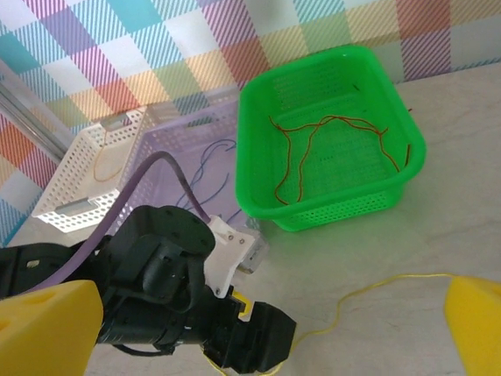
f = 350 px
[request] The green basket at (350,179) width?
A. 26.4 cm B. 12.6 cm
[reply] A.
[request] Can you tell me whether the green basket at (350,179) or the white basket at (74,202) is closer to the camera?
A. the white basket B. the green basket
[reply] B.
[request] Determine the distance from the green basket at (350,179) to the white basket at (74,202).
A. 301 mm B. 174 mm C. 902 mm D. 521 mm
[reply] D.
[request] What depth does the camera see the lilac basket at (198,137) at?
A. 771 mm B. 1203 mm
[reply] A.
